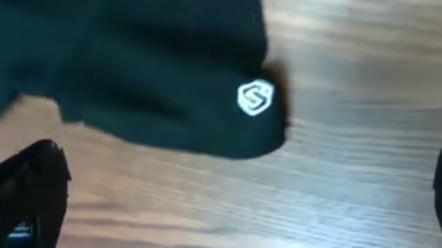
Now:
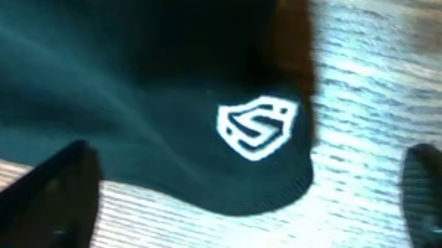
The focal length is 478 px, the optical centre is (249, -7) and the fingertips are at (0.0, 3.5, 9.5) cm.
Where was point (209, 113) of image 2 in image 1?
[231, 86]
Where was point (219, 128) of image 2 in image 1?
[238, 99]
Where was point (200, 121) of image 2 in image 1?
[227, 91]
